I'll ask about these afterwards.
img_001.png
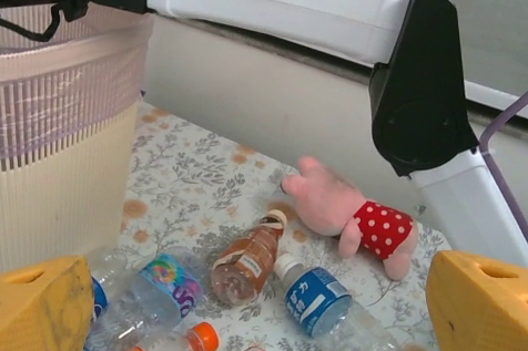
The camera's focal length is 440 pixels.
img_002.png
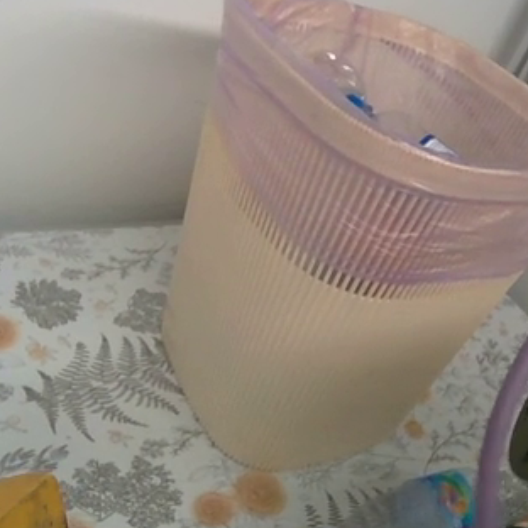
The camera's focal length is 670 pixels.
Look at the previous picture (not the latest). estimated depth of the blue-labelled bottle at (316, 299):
46.2cm
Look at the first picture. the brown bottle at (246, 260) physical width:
5.7cm
